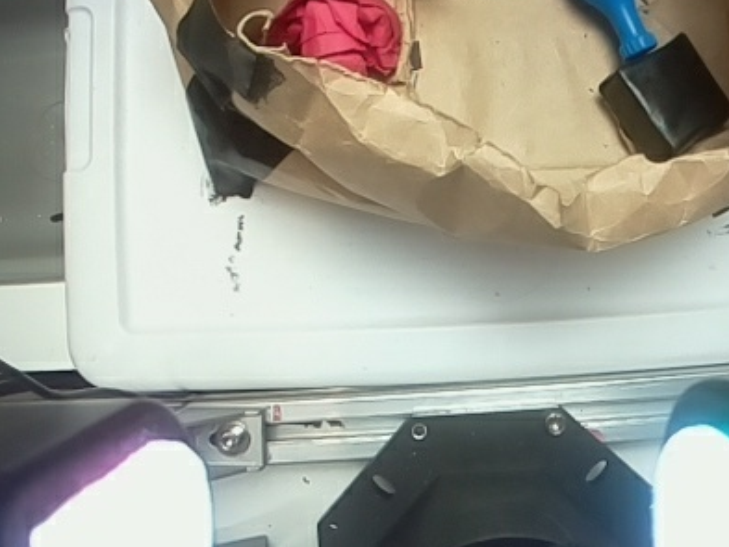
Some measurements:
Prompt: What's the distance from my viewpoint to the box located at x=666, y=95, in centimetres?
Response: 26

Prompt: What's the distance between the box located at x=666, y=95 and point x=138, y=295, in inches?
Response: 10

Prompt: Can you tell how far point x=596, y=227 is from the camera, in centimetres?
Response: 18

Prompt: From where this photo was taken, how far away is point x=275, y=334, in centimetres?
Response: 29

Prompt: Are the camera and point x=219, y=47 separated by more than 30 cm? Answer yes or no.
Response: No

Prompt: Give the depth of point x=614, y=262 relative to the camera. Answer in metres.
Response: 0.28

